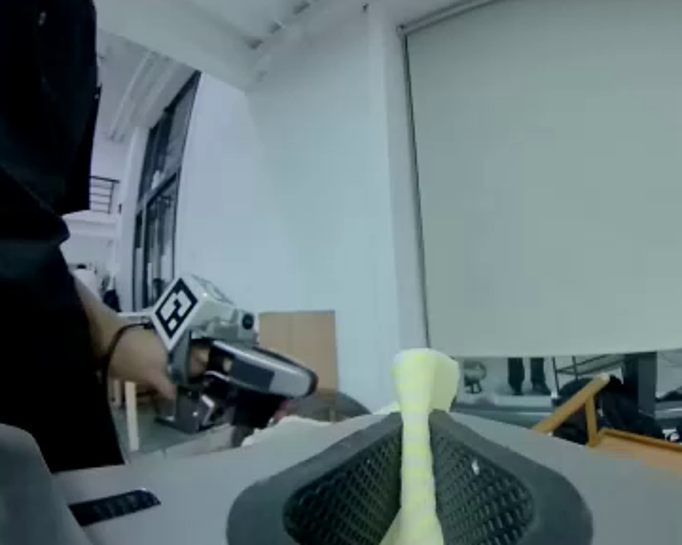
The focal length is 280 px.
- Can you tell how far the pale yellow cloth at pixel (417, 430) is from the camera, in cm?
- 9.7 cm
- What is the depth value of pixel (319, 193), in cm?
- 141.3 cm
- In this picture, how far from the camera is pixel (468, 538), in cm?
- 6.4 cm
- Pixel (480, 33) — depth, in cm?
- 106.2 cm
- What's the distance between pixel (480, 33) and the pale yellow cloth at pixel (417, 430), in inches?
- 67.3 in
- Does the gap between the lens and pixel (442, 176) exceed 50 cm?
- yep
